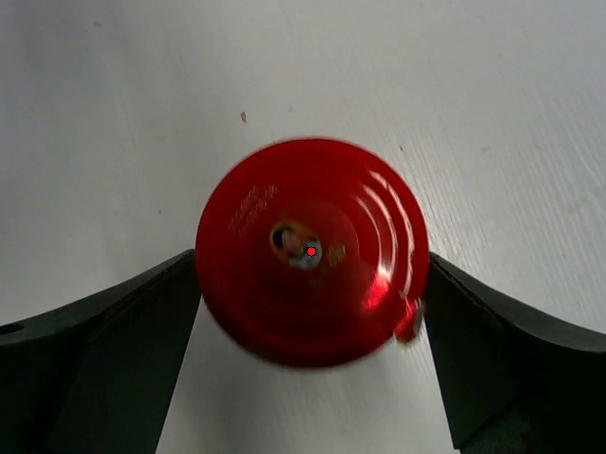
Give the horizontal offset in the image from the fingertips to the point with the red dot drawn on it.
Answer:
0.2 centimeters right
